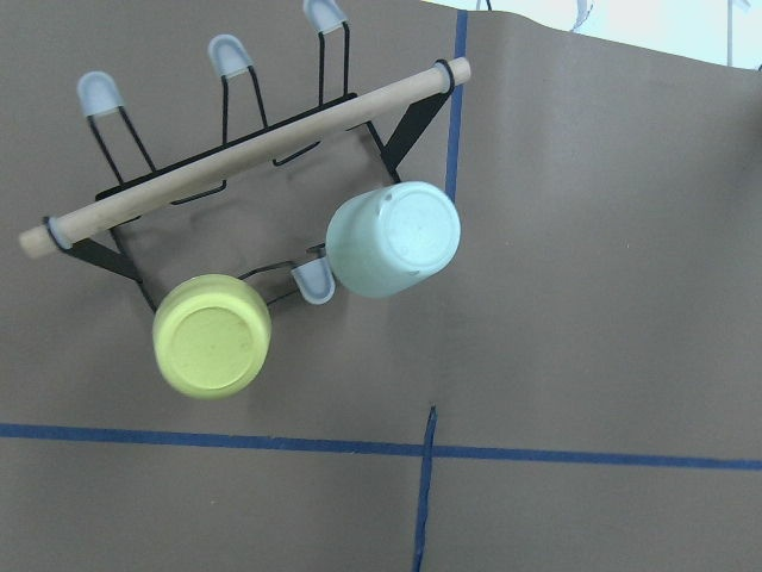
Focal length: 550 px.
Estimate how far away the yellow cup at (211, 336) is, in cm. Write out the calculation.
Actual size ≈ 6.1 cm
Edge pixels: (152, 336), (270, 336)
Size in the image = 270 - 152 = 118 px
Distance = focal length * actual size / size in the image = 550 * 6.1 / 118 = 28.4 cm
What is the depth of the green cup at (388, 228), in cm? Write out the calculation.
Actual size ≈ 6.5 cm
Edge pixels: (373, 190), (411, 285)
Size in the image = sqrt((411 - 373)^2 + (285 - 190)^2) = 102 px
Distance = focal length * actual size / size in the image = 550 * 6.5 / 102 = 35.0 cm
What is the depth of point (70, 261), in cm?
43.2
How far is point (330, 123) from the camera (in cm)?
30.4
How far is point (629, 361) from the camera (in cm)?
52.8
